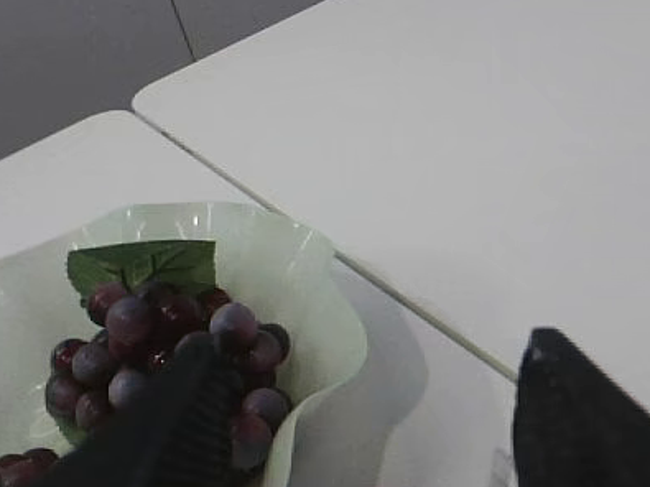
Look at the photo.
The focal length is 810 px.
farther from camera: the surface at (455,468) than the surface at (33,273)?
No.
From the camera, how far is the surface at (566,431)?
95 mm.
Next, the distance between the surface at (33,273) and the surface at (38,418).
70 mm.
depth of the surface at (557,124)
491 mm.
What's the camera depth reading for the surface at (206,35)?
1128 mm.
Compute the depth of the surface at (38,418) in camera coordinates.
397 mm.
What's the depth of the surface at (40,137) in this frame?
1042 mm.
